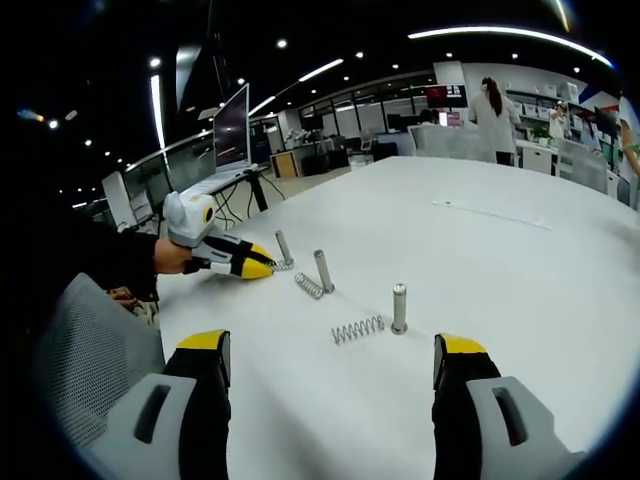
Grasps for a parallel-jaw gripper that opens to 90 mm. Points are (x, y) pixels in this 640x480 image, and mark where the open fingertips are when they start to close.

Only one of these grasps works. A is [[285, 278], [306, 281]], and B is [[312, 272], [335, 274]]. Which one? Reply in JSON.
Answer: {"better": "B", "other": "misses"}

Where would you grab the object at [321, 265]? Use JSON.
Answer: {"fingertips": [[304, 270], [347, 271]]}

